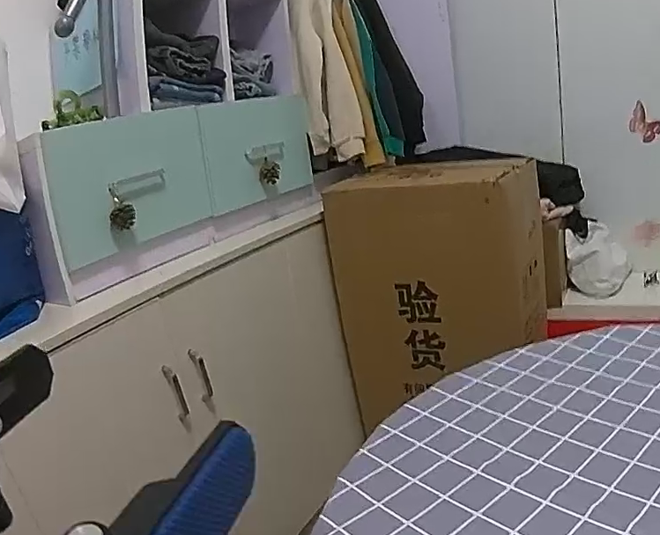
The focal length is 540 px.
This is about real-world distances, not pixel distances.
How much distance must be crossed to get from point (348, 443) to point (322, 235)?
563mm

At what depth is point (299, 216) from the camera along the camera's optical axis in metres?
1.312

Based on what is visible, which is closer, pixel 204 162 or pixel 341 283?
pixel 204 162

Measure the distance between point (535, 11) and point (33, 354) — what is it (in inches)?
68.95

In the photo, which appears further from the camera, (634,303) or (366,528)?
(634,303)

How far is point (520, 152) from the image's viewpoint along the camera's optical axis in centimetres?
168.1

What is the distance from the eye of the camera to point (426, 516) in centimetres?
36.8

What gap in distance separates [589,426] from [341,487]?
0.221 metres

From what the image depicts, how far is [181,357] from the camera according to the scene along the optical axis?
37.95 inches

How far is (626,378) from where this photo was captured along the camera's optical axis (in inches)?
18.74

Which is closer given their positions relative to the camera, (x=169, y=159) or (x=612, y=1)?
(x=169, y=159)

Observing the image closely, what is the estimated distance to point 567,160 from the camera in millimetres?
1607

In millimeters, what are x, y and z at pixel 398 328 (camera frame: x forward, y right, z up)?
(1280, 161, -144)

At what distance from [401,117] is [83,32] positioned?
0.883 metres

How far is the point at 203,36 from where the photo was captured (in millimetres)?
1160

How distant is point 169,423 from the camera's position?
929 mm

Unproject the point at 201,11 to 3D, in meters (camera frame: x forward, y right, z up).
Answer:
(1.162, -0.332, 0.586)

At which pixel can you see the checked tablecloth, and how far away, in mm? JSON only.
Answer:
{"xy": [601, 490], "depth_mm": 342}
